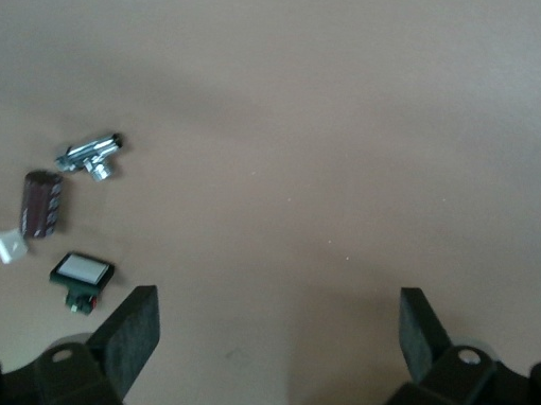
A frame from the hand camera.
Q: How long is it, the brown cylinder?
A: ~66mm.
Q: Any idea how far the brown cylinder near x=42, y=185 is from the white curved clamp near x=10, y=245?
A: ~84mm.
